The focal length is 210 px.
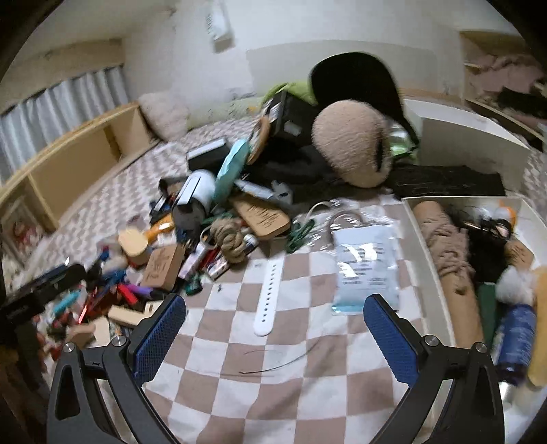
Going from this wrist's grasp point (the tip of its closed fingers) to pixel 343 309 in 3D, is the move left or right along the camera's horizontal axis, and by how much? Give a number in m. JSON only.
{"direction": "right", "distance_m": 0.063}

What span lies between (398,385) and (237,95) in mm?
1286

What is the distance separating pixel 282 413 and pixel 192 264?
196 mm

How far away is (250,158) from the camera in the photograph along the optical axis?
0.326 m

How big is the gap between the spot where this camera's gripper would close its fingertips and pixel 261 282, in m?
0.104

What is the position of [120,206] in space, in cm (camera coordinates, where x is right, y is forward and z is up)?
(-43.4, 47.3, 8.2)

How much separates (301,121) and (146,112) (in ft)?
3.192

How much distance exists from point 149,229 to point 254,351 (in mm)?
314

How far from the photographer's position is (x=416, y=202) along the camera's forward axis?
21.7 cm

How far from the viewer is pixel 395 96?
0.278 m

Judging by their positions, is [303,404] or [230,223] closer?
[303,404]

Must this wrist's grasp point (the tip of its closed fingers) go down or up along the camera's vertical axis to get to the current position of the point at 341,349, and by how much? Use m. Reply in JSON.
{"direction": "down", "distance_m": 0.062}

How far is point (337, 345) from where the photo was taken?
0.161m

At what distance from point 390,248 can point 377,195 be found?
12.8 centimetres

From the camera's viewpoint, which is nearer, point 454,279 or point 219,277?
point 454,279

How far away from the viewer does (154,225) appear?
1.132ft

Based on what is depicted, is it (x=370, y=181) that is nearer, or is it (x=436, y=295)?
(x=436, y=295)

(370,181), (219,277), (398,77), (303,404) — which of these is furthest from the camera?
(398,77)

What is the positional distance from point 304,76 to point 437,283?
3.997 ft

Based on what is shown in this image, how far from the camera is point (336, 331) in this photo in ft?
0.560

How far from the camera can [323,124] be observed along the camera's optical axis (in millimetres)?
296

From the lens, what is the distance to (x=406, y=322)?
0.249ft

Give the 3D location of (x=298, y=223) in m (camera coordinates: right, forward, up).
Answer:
(0.029, 0.270, 0.015)

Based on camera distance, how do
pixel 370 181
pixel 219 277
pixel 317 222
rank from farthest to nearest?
pixel 370 181 → pixel 317 222 → pixel 219 277

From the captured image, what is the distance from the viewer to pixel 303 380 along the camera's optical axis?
0.144 metres

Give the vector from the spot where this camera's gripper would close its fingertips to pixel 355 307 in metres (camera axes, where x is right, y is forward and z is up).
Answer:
(0.074, 0.054, -0.032)

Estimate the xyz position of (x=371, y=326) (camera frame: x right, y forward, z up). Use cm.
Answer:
(5.0, 9.5, -4.8)
